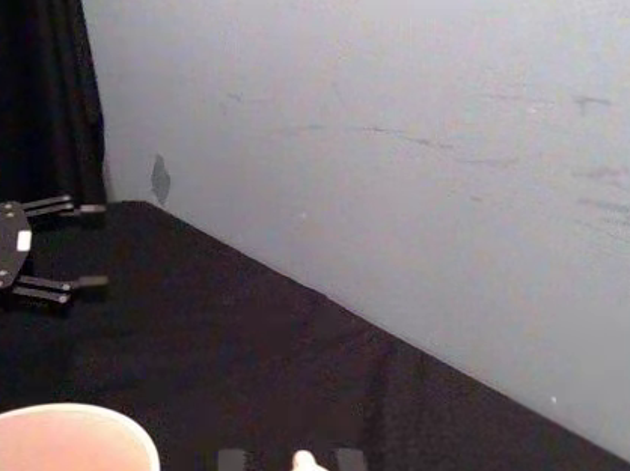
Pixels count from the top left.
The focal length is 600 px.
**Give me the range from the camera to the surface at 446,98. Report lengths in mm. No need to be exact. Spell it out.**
Four hundred fifty millimetres

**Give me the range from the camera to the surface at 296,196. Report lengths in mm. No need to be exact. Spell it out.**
Six hundred twenty-four millimetres

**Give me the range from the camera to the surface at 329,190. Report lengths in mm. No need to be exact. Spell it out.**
Five hundred eighty millimetres

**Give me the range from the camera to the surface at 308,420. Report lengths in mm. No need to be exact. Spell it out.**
Four hundred twenty-four millimetres

